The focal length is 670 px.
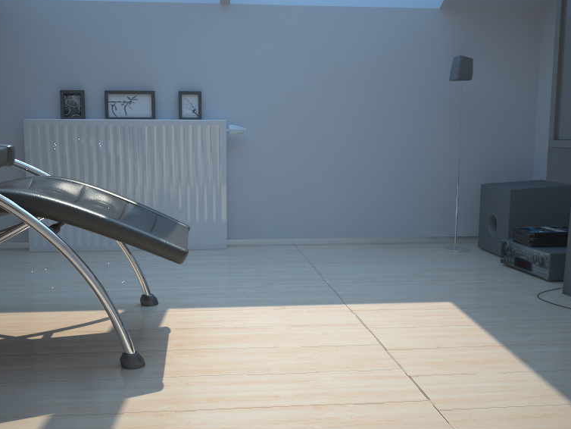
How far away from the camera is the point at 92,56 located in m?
4.06

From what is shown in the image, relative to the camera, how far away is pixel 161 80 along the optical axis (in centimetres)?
413

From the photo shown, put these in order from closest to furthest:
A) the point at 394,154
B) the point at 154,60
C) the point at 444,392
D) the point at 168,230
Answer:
the point at 444,392
the point at 168,230
the point at 154,60
the point at 394,154

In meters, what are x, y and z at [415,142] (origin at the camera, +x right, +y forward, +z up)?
(0.84, 4.39, 0.47)

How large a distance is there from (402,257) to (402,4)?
63.4 inches

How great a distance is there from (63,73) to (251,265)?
1663 millimetres

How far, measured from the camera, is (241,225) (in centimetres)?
430

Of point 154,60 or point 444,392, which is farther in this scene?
point 154,60

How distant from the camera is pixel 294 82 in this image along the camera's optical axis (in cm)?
424

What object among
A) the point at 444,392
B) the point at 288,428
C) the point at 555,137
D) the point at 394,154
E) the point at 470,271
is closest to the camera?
the point at 288,428

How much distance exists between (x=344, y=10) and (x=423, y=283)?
1891 mm

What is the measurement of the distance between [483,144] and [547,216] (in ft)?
2.49

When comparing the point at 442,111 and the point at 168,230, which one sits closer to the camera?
the point at 168,230

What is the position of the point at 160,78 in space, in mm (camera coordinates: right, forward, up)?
(-772, 4127, 836)

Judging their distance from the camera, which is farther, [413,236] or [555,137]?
[413,236]

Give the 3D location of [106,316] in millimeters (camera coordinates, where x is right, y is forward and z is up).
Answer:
(-710, 2637, -404)

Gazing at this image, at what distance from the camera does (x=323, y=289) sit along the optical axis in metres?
3.12

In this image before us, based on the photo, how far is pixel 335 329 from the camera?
249 centimetres

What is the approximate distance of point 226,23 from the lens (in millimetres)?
4141

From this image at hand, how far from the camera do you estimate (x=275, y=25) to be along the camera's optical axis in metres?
4.18

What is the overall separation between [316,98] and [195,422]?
291 cm

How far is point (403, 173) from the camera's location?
4403 mm

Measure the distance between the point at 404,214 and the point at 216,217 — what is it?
1.24 m
